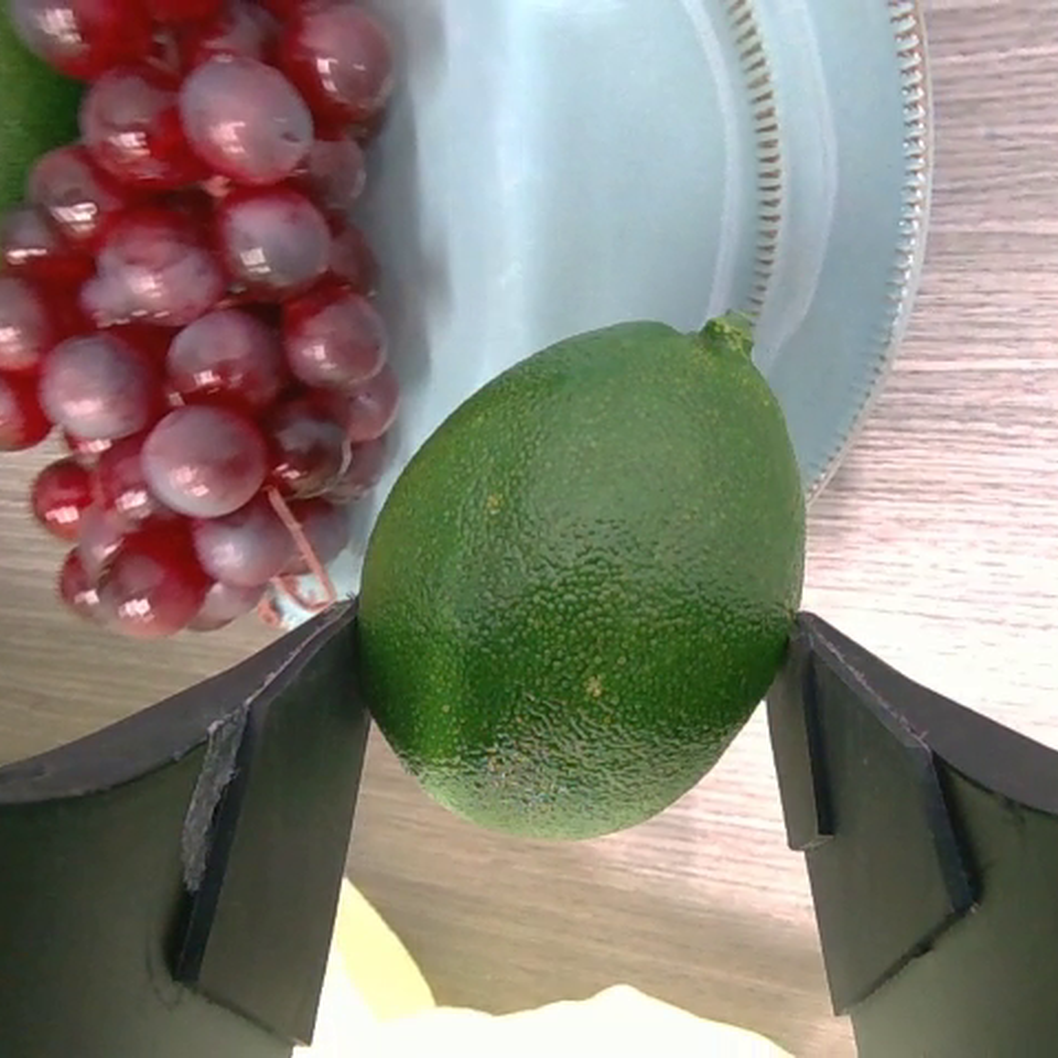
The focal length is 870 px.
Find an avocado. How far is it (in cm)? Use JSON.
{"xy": [585, 560], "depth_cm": 10.8}
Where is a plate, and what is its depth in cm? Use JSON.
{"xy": [589, 164], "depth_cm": 17.8}
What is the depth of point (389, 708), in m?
0.124
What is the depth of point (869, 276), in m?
0.156
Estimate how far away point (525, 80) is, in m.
0.177
